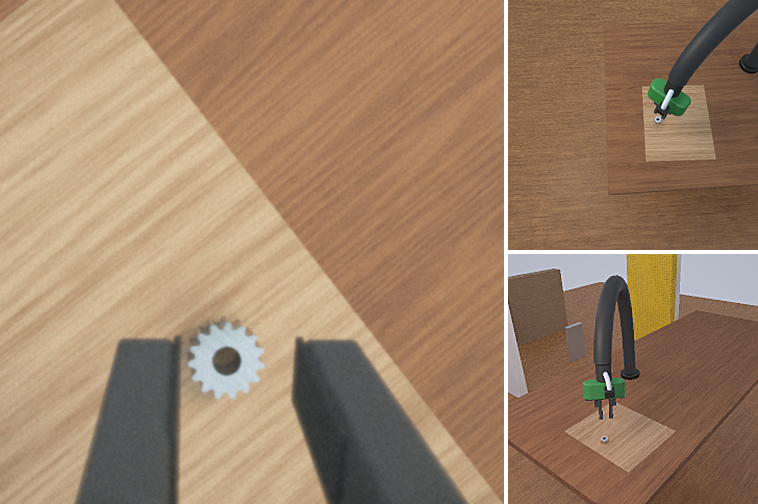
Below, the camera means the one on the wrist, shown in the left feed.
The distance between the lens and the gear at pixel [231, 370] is 8 inches.
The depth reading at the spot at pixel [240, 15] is 8 inches.
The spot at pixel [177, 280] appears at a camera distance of 8 inches.
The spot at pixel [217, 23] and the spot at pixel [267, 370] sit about 6 inches from each other.
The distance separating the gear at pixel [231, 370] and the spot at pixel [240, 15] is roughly 5 inches.
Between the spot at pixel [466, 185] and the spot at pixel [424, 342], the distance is 3 inches.
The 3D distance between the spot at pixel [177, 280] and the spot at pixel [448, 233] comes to 4 inches.
